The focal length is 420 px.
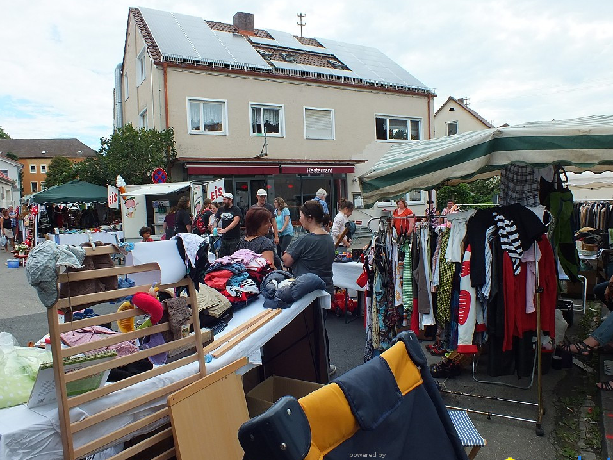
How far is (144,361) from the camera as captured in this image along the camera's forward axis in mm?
2494

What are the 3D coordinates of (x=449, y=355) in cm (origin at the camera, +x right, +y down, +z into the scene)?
(143, 124, 420)

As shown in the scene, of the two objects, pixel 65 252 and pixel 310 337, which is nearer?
pixel 65 252

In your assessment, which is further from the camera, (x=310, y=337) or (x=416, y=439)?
(x=310, y=337)

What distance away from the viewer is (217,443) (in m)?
2.29

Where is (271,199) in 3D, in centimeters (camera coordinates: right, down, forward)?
(-138, -120, 1640)

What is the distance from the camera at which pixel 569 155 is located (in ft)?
9.94

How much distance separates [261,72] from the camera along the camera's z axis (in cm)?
1624

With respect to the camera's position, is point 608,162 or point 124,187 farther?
point 124,187

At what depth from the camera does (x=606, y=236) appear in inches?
306

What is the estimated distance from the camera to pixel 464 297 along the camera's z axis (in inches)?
135

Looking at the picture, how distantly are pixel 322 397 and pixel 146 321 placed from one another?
1565mm

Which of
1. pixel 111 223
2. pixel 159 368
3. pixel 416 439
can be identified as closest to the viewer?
pixel 416 439

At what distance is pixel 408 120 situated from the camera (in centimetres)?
1972

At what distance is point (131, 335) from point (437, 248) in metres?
2.70

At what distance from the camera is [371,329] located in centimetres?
422

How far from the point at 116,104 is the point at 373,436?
78.7 ft

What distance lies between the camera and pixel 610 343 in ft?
14.4

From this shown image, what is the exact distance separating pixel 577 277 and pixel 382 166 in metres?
2.59

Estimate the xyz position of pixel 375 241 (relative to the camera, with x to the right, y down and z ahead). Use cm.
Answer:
(71, 11, 431)

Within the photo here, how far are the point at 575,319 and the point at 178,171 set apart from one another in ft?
43.2

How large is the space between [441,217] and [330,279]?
128 cm

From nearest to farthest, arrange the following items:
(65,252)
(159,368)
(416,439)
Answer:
(416,439)
(65,252)
(159,368)
